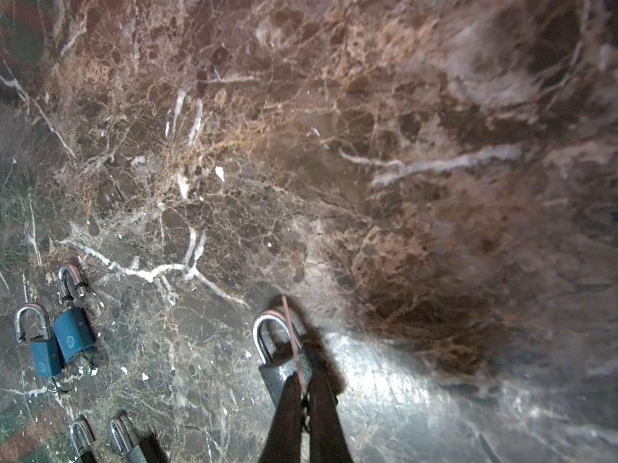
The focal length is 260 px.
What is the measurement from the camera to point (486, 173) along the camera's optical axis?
90mm

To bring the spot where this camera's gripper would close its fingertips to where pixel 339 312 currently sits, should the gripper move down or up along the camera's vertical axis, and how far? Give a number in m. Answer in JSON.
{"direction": "up", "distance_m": 0.019}

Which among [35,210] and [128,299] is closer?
[128,299]

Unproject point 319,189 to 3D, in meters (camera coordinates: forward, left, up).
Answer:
(0.118, -0.005, 0.018)

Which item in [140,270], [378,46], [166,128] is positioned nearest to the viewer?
[378,46]

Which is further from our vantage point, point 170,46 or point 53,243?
point 53,243

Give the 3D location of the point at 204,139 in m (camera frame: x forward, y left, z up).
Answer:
(0.146, 0.059, 0.048)

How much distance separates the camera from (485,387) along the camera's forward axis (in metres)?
0.095

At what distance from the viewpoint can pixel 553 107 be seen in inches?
3.23

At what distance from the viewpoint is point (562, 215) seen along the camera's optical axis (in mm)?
83

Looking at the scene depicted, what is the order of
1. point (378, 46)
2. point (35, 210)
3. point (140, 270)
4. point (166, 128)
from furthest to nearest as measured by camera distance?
point (35, 210) → point (140, 270) → point (166, 128) → point (378, 46)

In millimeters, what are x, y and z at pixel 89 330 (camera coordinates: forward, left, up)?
(223, 196, -82)

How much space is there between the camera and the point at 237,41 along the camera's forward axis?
5.13 inches

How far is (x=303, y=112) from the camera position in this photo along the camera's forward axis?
118mm

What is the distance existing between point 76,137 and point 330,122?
22.0 centimetres

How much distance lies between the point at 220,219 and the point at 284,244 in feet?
0.142

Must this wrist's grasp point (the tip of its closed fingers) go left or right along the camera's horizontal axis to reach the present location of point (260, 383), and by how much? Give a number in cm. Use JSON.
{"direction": "left", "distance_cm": 2.4}

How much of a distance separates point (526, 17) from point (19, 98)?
38.3cm

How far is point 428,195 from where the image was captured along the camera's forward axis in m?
0.099

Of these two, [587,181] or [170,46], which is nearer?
[587,181]

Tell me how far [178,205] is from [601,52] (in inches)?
7.35

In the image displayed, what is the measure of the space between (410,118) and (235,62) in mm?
91

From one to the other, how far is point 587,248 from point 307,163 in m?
0.100

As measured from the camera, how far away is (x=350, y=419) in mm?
120

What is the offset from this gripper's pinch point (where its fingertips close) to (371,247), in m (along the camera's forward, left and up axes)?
(0.017, -0.030, 0.047)

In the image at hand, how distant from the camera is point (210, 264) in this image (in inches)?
5.98

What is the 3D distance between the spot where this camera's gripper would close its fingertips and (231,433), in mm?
101
